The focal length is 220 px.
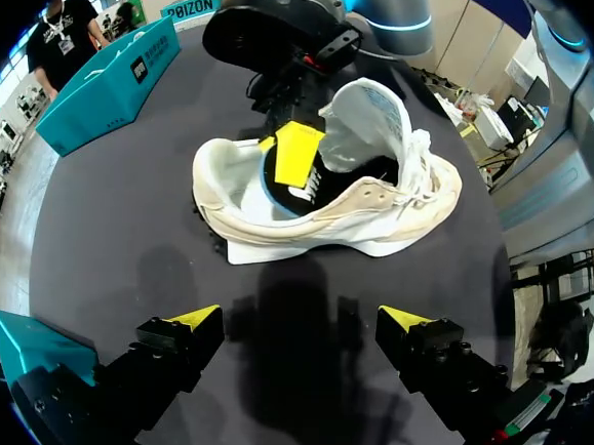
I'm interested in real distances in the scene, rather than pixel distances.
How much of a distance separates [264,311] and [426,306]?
0.182 meters

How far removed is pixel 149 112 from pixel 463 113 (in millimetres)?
2493

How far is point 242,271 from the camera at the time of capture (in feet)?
0.710

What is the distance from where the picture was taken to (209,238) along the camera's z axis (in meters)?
0.228

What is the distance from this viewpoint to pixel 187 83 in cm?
34.6

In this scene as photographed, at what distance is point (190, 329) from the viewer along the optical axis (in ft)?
0.241

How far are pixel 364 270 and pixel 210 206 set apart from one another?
0.166 m

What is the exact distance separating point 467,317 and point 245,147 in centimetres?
32.3

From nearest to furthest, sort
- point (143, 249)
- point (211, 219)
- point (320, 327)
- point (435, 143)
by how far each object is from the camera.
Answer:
point (211, 219) → point (320, 327) → point (143, 249) → point (435, 143)

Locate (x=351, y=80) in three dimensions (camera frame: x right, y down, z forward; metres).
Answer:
(0.106, -0.281, 0.352)

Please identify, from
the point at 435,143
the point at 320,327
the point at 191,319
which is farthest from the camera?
the point at 435,143

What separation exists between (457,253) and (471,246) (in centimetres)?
3.6

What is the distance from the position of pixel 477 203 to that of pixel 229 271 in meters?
0.374

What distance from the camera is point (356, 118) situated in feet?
0.472

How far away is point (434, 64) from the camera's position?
1.530 meters

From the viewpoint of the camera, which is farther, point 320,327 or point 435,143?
point 435,143

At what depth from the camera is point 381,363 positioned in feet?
0.598

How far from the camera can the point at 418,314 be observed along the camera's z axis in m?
0.202

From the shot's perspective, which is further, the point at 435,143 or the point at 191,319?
the point at 435,143

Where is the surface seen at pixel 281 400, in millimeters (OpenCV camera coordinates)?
(-17, 181, 166)

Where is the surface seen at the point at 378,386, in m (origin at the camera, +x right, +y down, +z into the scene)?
(0.086, 0.175, 0.172)

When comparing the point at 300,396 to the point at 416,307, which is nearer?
the point at 300,396

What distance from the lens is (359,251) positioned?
0.227 m
